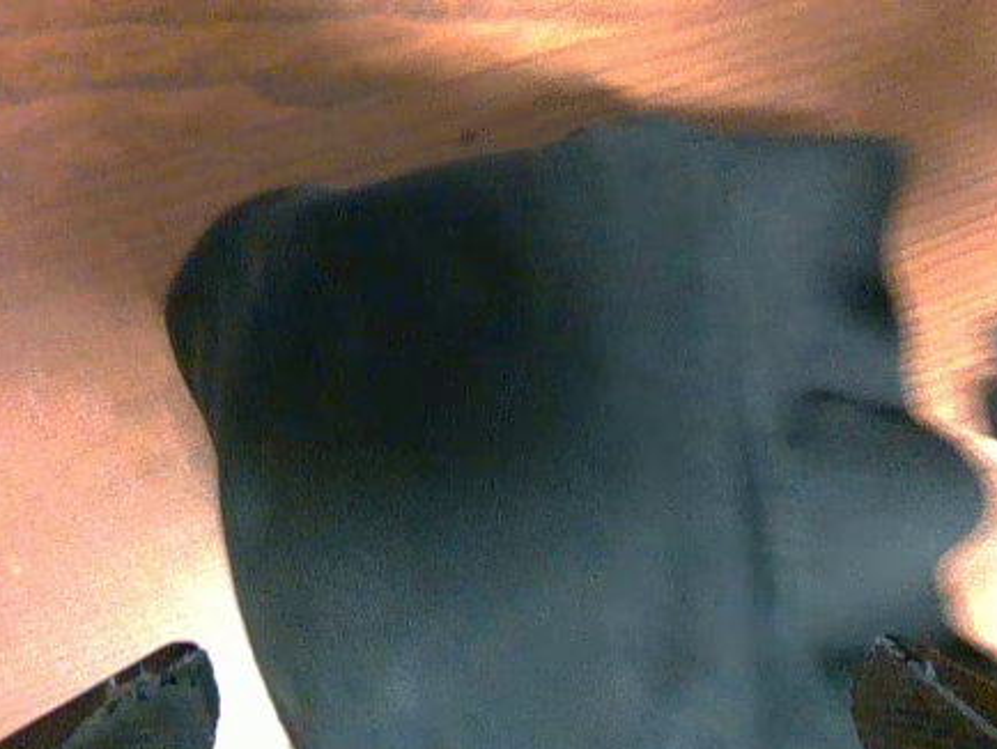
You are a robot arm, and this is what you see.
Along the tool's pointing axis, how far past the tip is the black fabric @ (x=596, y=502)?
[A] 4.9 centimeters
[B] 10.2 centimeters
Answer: [B] 10.2 centimeters
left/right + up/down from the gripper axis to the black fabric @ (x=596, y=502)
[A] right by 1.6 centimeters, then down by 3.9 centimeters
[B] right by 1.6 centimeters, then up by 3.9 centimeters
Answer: [A] right by 1.6 centimeters, then down by 3.9 centimeters
